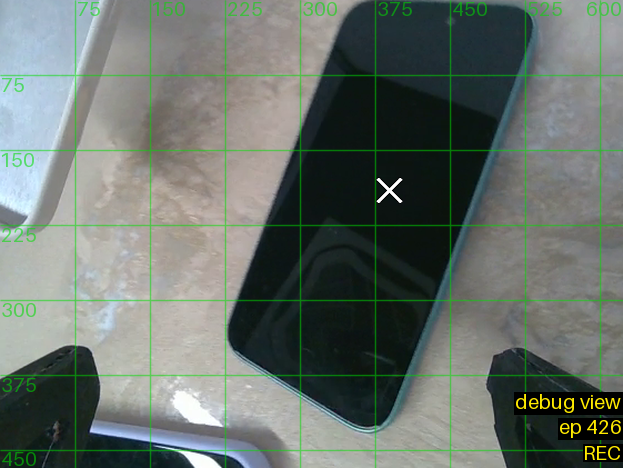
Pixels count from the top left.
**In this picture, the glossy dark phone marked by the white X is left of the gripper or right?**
right

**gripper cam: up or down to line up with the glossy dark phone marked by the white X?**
up

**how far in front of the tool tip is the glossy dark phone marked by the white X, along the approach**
68 mm

